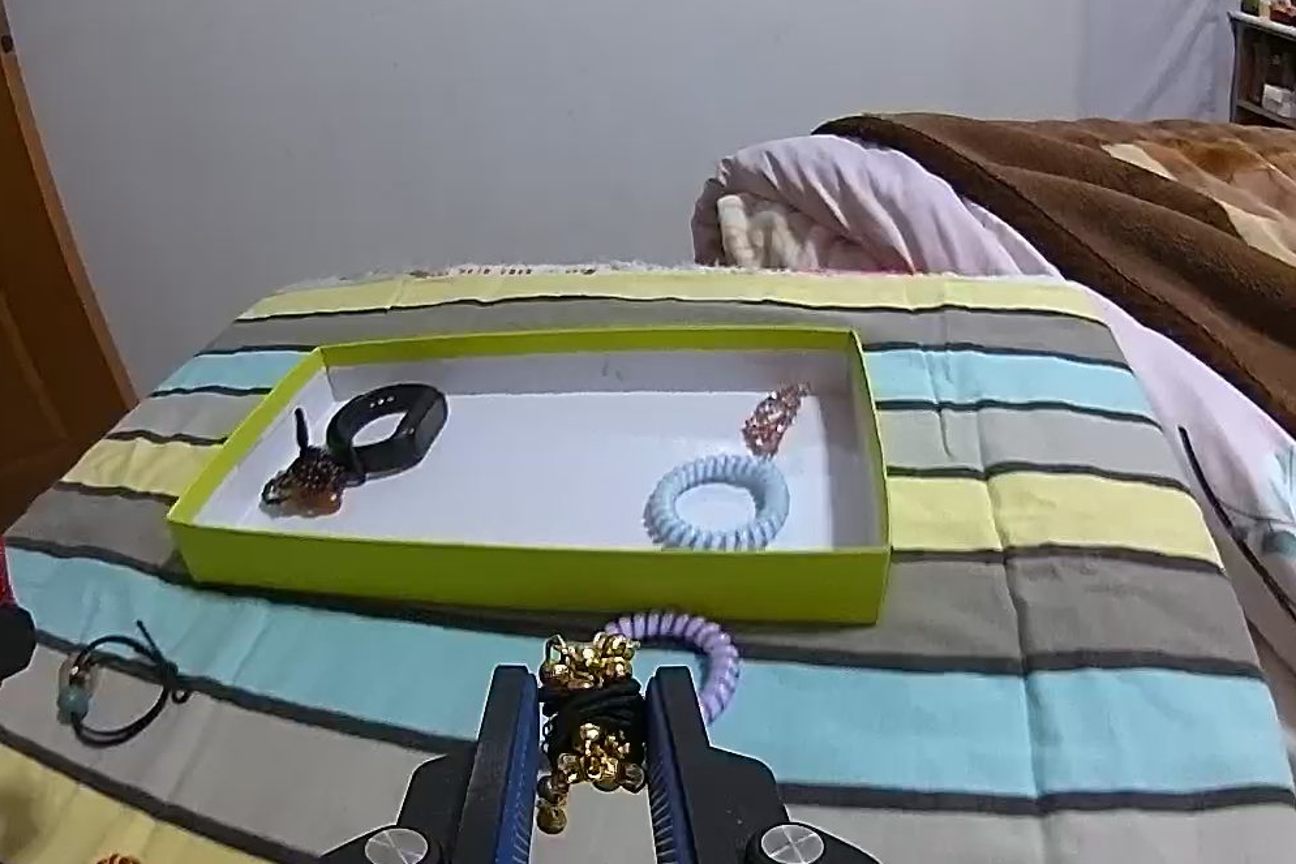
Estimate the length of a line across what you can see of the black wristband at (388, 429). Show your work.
True span ≈ 5.9 cm
Edge pixels: (327, 450), (447, 410)
Apparent span = √((447 − 327)² + (450 − 410)²) = 126 px
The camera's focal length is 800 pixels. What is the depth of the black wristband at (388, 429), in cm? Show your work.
Distance from the camera = focal length × true span ÷ apparent span = 800 × 5.9 ÷ 126 = 37.5 cm
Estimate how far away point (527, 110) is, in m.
1.24
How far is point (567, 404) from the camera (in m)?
0.38
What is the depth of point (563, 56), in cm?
120.0
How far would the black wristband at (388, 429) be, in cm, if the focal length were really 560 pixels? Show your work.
Distance from the camera = focal length × true span ÷ apparent span = 560 × 5.9 ÷ 126 = 26.2 cm
